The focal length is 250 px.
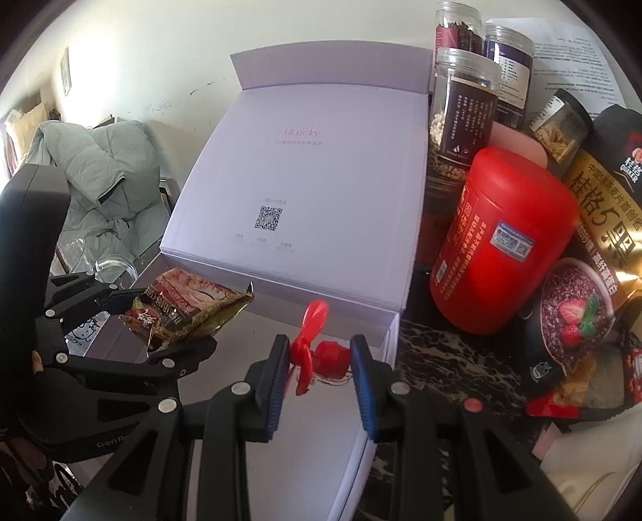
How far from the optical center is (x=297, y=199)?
0.604 ft

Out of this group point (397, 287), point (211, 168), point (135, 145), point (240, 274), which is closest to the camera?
point (397, 287)

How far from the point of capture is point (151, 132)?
562mm

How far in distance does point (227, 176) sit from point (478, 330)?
0.275 metres

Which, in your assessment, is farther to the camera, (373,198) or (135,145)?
(135,145)

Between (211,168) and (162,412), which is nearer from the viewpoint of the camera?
(162,412)

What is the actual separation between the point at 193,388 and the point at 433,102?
32.3 centimetres

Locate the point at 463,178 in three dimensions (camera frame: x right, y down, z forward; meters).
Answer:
(0.124, -0.085, 0.173)

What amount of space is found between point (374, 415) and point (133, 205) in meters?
0.854

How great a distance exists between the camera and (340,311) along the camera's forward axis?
0.582 feet

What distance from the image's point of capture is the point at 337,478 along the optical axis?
5.11 inches

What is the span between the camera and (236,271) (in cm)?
18.5

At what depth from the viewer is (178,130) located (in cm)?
51.3

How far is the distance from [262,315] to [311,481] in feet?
0.493

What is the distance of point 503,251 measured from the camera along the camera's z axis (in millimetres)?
135

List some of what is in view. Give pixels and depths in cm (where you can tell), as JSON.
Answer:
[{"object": "black-and-gold oat bag", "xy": [602, 224]}, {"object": "small red fan", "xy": [321, 348]}, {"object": "dark marbled tabletop", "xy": [449, 360], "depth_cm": 19.0}, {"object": "red canister", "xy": [501, 240], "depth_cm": 13.2}, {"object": "grey-green padded jacket", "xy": [104, 172]}]

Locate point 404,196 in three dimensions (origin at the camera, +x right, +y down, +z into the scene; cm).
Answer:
(6.4, -6.1, 16.9)

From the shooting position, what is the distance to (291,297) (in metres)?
0.185
